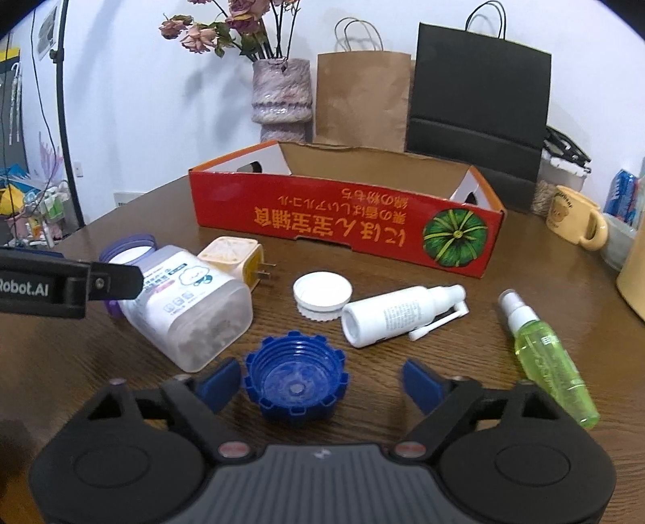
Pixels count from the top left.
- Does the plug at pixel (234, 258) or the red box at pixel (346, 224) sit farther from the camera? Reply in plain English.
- The red box, by depth.
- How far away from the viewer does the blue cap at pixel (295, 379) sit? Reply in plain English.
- 13.8 cm or so.
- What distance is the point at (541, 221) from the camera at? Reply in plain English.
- I'd estimate 43.8 cm.
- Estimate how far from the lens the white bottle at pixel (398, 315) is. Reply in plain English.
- About 18.2 cm from the camera.
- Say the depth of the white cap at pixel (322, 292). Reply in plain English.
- The white cap at pixel (322, 292) sits about 21.0 cm away.
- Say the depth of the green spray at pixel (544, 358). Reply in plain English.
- Estimated at 14.4 cm.
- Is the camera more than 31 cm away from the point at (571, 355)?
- nope
